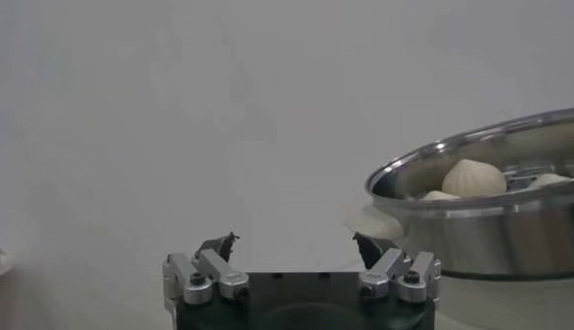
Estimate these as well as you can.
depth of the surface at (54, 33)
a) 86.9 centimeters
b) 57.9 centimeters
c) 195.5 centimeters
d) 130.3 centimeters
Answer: b) 57.9 centimeters
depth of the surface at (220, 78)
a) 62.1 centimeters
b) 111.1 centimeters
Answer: a) 62.1 centimeters
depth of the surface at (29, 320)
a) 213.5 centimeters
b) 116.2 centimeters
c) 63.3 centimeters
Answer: c) 63.3 centimeters
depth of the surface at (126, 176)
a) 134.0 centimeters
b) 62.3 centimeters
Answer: b) 62.3 centimeters
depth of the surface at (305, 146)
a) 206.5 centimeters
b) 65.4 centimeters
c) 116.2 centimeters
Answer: b) 65.4 centimeters
